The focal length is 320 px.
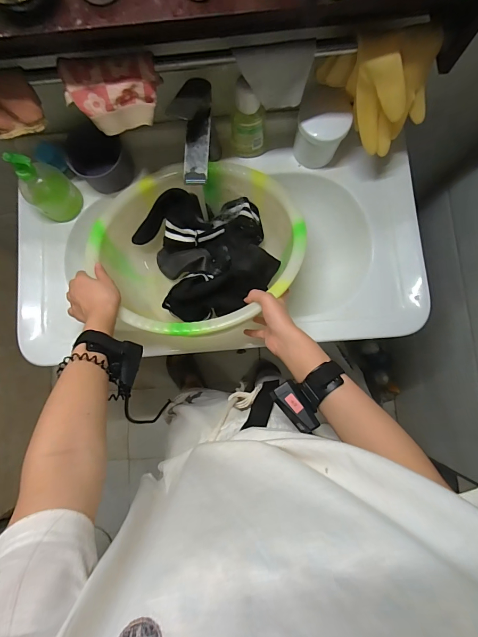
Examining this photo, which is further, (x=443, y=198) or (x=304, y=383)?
(x=443, y=198)

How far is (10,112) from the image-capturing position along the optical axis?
476mm

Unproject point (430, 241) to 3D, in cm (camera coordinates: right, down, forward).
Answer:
(60.2, -24.4, 102.0)

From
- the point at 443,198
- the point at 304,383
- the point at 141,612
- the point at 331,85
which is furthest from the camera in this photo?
the point at 443,198

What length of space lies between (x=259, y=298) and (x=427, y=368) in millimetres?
902

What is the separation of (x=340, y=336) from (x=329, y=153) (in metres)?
0.361

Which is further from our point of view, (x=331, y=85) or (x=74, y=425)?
(x=331, y=85)

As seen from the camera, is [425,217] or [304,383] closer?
[304,383]

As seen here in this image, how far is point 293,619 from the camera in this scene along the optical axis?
0.177m

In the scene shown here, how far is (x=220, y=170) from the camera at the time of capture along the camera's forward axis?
25.93 inches

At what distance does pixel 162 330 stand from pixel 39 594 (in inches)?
13.20

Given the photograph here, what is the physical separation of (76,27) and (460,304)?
1041 mm

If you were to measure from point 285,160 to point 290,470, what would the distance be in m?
0.607

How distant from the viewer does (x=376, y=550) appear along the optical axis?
0.215 m

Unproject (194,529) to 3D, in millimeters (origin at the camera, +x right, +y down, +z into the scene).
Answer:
(-34, 163, 250)

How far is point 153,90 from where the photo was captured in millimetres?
462

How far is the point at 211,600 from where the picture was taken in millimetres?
190

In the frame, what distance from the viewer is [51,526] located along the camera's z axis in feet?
0.738

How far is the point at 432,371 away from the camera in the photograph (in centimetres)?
109.4

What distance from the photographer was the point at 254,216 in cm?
68.2

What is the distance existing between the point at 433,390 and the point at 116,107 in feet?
3.882

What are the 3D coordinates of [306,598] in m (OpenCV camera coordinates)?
(0.040, 0.163, 0.189)

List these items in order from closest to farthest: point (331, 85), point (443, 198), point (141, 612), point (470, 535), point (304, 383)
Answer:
point (141, 612) → point (470, 535) → point (304, 383) → point (331, 85) → point (443, 198)
